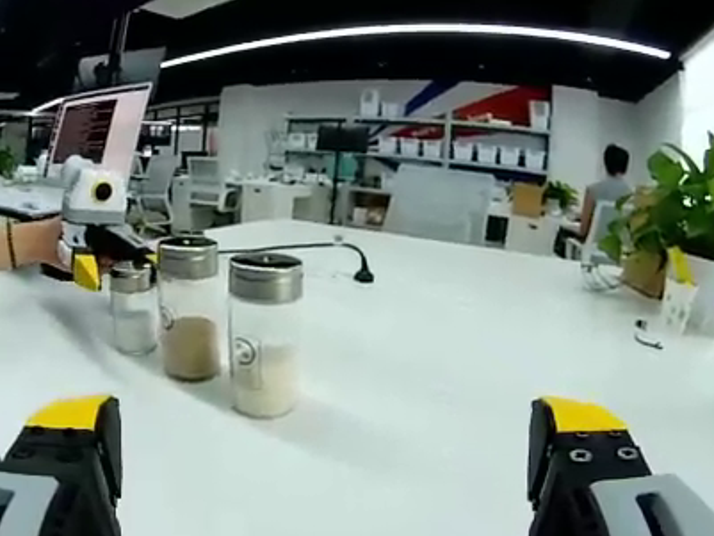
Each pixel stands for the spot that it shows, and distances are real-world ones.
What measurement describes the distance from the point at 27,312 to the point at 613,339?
0.81 meters

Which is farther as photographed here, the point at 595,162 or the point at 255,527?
the point at 595,162

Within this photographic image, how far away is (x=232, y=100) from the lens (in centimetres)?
530.3

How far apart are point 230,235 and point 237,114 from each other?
17.083 feet

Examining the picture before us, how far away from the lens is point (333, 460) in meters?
0.24

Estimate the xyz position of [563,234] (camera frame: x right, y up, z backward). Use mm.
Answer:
(1755, 247, -2824)

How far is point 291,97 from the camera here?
17.544ft

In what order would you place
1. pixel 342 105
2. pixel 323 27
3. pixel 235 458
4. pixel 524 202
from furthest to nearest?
pixel 342 105, pixel 323 27, pixel 524 202, pixel 235 458

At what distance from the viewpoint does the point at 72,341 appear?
1.029ft

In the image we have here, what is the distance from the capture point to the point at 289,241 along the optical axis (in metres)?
0.97

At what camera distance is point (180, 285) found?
28.2cm

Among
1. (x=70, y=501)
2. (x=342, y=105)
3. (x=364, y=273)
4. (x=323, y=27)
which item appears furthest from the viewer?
(x=342, y=105)

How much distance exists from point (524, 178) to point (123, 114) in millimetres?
5018

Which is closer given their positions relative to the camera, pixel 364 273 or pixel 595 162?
pixel 364 273

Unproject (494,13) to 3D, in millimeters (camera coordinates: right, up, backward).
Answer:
(1489, 2574, -3030)

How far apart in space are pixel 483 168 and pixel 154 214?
4.19m

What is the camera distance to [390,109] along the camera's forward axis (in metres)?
5.20

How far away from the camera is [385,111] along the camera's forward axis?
5.21 m

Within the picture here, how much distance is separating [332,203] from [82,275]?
4225 millimetres

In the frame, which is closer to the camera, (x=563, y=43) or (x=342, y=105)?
(x=563, y=43)

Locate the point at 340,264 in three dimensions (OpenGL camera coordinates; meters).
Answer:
(-0.033, 0.007, -0.776)

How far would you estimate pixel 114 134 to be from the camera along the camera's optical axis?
2.128 feet

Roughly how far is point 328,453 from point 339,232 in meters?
0.98
